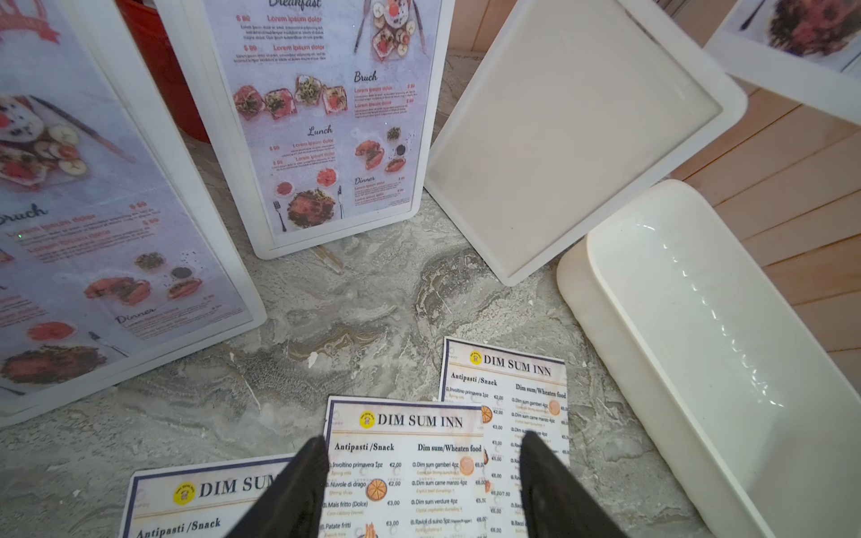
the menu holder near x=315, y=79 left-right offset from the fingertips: 6.8 centimeters to the left
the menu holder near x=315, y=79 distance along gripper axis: 16.0 centimeters
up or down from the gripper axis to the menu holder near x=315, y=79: up
